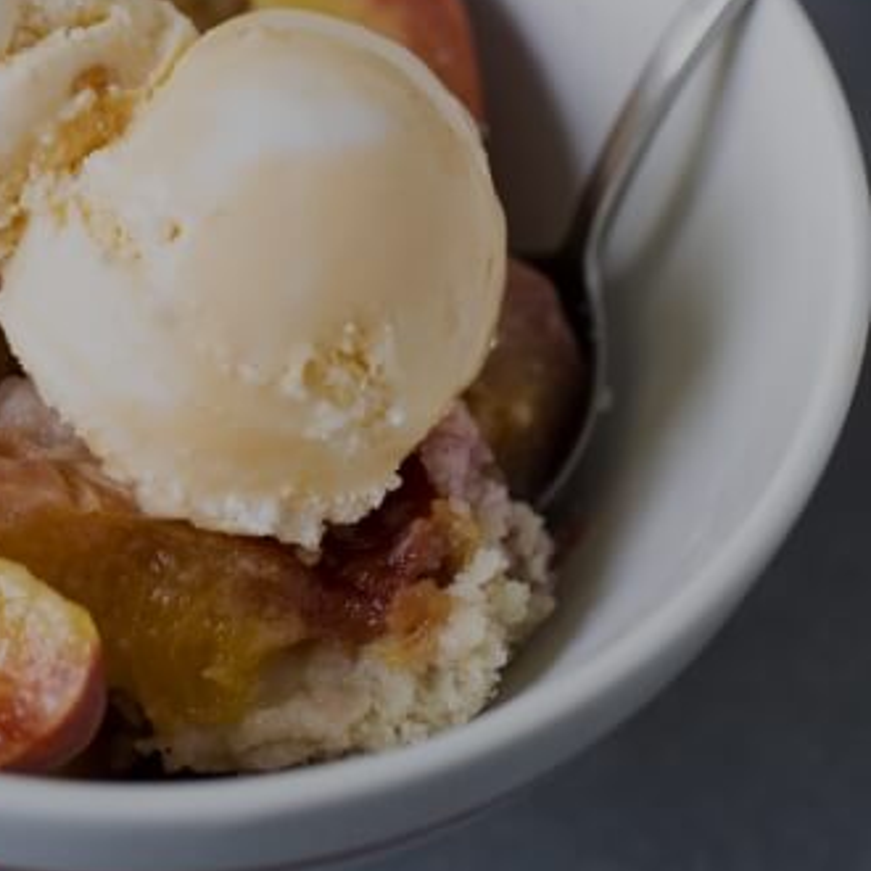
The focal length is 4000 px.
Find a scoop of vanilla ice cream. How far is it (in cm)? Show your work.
Pixel: (267, 281)
Edge pixels: (135, 497), (410, 54)
Size in the image = √((410 - 135)² + (497 - 54)²) = 521 px
Actual size ≈ 5.2 cm
Depth = focal length × actual size / size in the image = 4000 × 5.2 / 521 = 39.9 cm
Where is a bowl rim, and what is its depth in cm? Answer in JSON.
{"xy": [91, 798], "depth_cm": 37.0}
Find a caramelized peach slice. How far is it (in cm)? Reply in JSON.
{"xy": [130, 558], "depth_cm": 40.3}
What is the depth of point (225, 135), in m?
0.403
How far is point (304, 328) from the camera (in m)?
0.398
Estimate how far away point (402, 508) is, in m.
0.416
